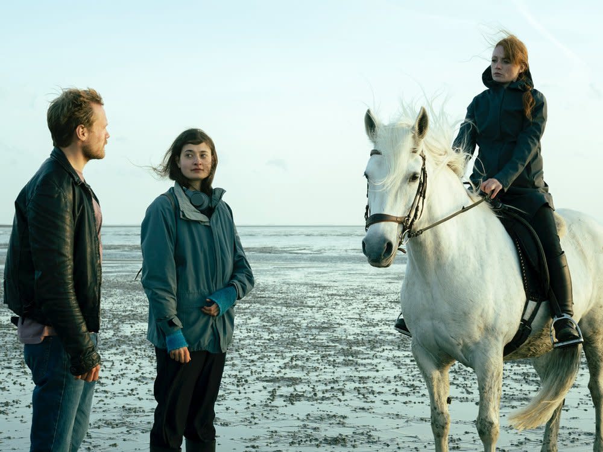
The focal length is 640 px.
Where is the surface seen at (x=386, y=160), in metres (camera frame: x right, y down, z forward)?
(0.51, -0.39, 3.80)

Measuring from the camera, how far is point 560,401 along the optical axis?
5020 millimetres

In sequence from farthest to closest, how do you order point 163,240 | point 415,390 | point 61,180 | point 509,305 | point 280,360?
point 280,360, point 415,390, point 509,305, point 163,240, point 61,180

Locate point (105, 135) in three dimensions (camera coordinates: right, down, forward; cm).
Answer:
(-98, -45, 320)

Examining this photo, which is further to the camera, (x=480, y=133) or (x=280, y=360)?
(x=280, y=360)

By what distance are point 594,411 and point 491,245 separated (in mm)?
2731

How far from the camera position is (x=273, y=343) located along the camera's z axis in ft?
31.1

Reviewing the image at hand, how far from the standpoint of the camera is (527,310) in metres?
4.50

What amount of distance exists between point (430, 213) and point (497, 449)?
7.54 feet

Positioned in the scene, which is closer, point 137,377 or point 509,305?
point 509,305

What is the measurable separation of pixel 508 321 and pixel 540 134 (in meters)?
1.45

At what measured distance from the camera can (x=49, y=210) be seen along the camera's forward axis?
9.14ft

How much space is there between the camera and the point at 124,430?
17.8 ft

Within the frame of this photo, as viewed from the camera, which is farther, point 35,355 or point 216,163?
point 216,163

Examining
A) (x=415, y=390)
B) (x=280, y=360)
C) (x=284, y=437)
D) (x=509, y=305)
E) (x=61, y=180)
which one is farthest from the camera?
(x=280, y=360)

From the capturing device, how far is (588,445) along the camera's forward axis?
17.4 feet

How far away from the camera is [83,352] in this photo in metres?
2.84

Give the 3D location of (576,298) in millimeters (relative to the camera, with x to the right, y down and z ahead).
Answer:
(2100, 550, 4898)

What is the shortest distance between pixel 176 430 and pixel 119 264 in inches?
939

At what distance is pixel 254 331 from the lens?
34.4ft

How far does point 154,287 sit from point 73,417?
845 mm

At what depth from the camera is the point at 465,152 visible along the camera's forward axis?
194 inches

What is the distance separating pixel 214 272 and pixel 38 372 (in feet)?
3.94
